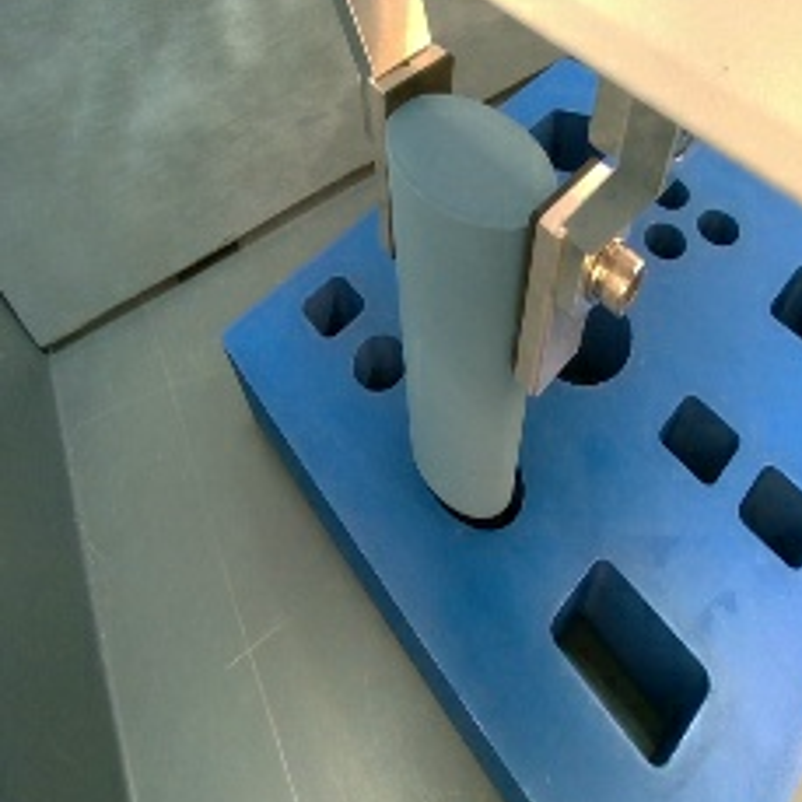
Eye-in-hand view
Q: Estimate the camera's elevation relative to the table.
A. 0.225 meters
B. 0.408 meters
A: A
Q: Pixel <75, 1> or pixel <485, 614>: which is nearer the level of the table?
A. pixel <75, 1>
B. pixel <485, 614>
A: B
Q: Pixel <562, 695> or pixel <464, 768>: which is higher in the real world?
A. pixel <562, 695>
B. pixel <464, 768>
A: A
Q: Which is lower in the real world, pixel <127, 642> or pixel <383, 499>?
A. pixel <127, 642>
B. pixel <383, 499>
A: A
